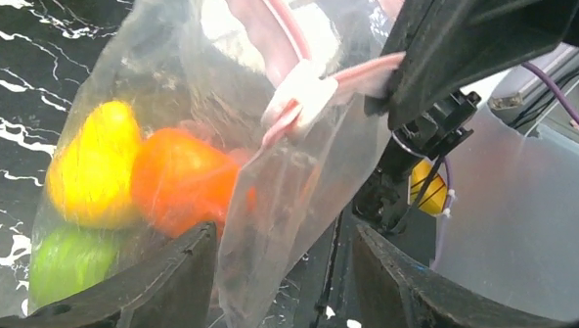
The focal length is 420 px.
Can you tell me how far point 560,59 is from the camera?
0.672 metres

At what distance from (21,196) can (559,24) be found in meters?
0.396

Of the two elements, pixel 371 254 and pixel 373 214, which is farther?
pixel 373 214

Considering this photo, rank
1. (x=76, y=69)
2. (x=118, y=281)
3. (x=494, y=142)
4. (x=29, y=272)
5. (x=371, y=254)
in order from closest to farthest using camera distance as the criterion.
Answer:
1. (x=118, y=281)
2. (x=371, y=254)
3. (x=29, y=272)
4. (x=76, y=69)
5. (x=494, y=142)

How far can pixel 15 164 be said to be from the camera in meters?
0.374

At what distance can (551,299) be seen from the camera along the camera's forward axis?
544 millimetres

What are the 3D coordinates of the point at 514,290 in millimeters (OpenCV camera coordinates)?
(287, 160, 527)

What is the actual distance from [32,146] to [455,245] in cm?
48.5

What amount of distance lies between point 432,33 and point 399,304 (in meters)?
0.078

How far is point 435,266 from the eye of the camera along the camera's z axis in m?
0.497

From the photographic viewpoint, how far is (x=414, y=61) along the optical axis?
0.124 m

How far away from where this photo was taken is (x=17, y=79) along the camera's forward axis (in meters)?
0.423

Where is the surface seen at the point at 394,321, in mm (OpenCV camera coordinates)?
(23, 34, 90)

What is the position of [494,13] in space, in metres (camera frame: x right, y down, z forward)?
(0.063, -0.046, 0.131)

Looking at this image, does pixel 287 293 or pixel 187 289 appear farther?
pixel 287 293

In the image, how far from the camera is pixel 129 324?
0.069 meters

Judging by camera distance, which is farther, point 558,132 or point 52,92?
point 558,132

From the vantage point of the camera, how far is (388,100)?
13.5cm

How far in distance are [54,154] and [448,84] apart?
364 mm

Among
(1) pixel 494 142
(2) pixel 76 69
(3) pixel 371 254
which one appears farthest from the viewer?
(1) pixel 494 142

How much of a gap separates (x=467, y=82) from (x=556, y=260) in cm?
58.0

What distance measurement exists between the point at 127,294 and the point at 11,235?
0.325 m

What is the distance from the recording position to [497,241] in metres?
0.568
